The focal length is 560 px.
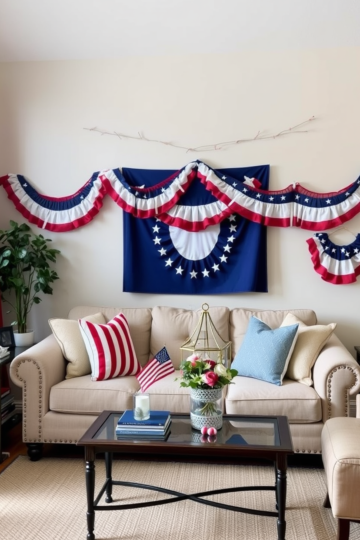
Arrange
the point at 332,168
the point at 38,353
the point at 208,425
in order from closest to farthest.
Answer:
the point at 208,425, the point at 38,353, the point at 332,168

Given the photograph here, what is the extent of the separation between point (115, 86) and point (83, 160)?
0.61 m

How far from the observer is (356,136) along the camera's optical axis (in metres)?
4.12

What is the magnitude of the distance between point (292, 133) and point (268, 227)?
702mm

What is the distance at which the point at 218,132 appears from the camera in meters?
4.23

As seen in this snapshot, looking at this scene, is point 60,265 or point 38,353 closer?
point 38,353

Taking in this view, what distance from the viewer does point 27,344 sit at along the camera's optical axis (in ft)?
13.5

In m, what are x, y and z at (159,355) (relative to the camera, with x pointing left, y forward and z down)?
(0.14, 3.83, 0.59)

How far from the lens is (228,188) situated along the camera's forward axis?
4.16 meters

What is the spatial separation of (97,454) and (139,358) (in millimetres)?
721

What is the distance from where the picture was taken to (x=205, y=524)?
2.72 m

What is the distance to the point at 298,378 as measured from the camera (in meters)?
3.52

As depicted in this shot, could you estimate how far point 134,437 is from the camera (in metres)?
2.60

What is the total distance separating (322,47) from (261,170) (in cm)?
96

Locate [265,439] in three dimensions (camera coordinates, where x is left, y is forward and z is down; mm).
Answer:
(-397, 2612, 787)

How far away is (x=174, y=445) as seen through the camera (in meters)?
2.52

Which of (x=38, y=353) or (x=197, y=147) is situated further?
(x=197, y=147)

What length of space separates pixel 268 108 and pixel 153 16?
3.40 ft

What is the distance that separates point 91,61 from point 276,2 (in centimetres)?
143

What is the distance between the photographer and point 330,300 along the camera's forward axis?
4.21 metres

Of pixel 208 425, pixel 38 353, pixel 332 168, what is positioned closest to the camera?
pixel 208 425

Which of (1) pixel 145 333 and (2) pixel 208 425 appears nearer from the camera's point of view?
(2) pixel 208 425

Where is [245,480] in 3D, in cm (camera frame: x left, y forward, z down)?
(-37, 318, 119)
